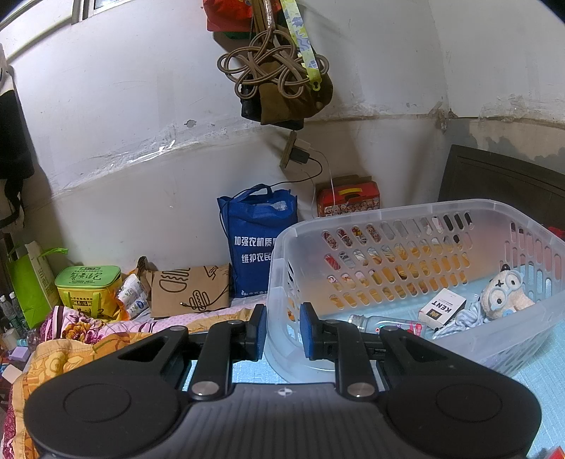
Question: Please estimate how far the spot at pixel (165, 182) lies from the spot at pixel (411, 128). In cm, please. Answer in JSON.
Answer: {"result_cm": 106.6}

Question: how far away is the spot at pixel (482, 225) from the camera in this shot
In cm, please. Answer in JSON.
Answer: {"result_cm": 25.5}

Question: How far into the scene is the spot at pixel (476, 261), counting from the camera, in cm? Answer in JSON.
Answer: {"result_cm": 27.2}

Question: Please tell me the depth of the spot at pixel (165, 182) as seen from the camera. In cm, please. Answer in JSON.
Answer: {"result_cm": 85.3}

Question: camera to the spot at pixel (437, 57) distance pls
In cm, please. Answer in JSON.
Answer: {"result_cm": 86.8}

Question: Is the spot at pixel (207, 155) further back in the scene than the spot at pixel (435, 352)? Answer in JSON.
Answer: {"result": true}

